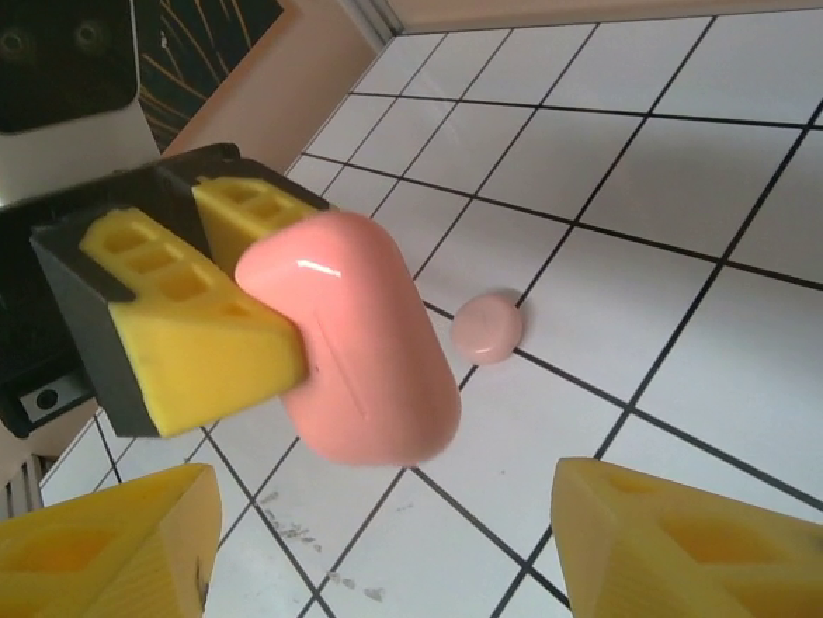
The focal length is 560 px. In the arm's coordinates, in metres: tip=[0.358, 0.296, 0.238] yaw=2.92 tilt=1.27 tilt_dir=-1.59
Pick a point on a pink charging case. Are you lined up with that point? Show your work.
Pink charging case: at (378, 400)
Going straight down, the gripper lands: below the image
Gap right in the image ≈ -0.005 m
Gap up in the image ≈ 0.022 m
Image right, in the arm's axes = (cos(yaw), sin(yaw)) = (cos(2.92), sin(2.92)) = (-0.976, 0.220)
Image up, in the arm's axes = (-sin(yaw), cos(yaw)) = (-0.220, -0.976)
Move = gap right × image right + gap up × image up = -0.005 × (-0.976, 0.220) + 0.022 × (-0.220, -0.976) = (0.000, -0.023) m
Goal = tip + move = (0.358, 0.296) + (0.000, -0.023) = (0.358, 0.273) m
Distance to move = √(0.000² + (-0.023)²) = 0.023 m
Lined up (within 0.02 m)? 0.023 ≥ 0.02, so no
